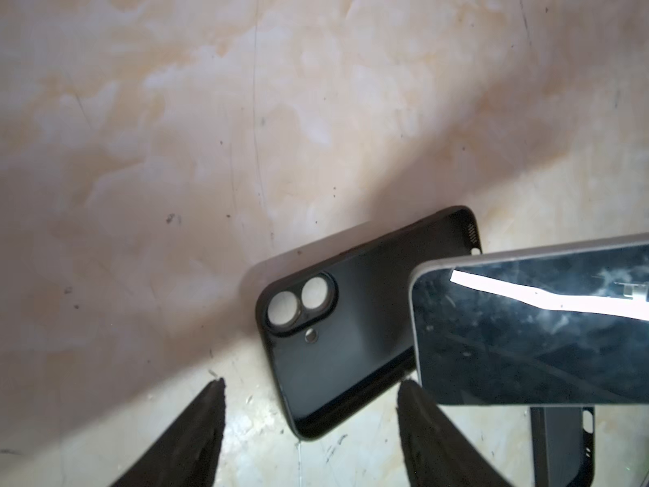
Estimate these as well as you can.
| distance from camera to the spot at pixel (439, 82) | 0.18 m |
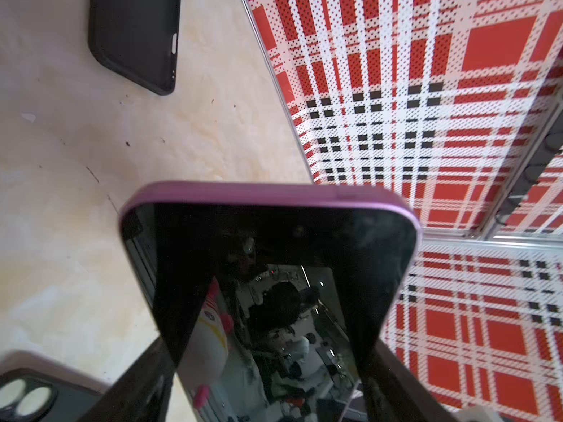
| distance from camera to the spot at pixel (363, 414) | 0.18 m |
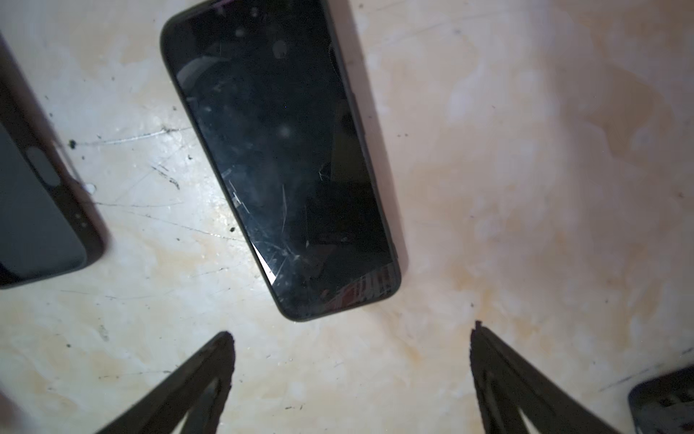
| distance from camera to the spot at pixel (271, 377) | 0.17 m |
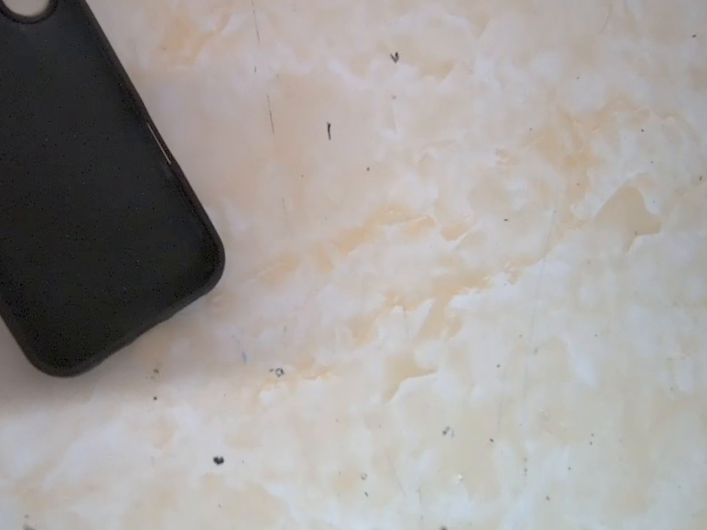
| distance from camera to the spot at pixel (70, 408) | 0.13 m |
